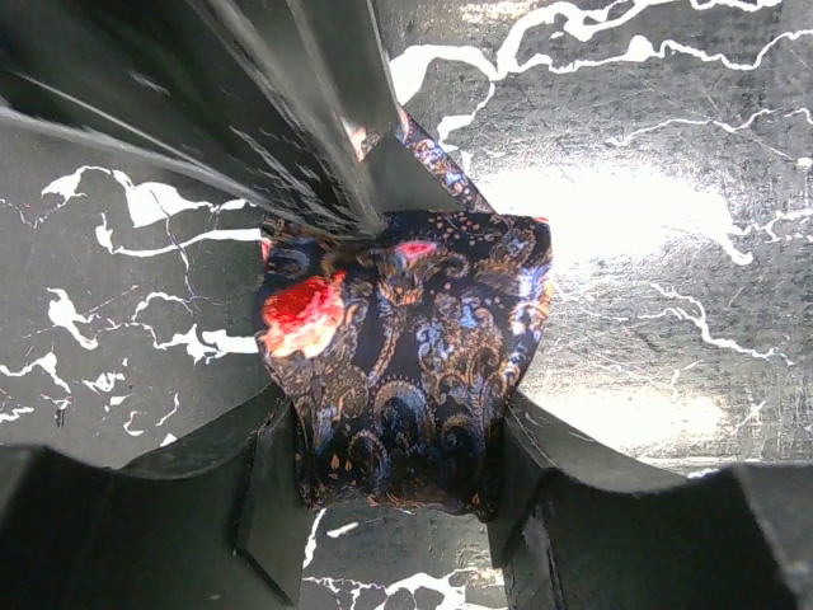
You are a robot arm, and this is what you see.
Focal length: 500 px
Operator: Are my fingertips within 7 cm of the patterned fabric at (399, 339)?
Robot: Yep
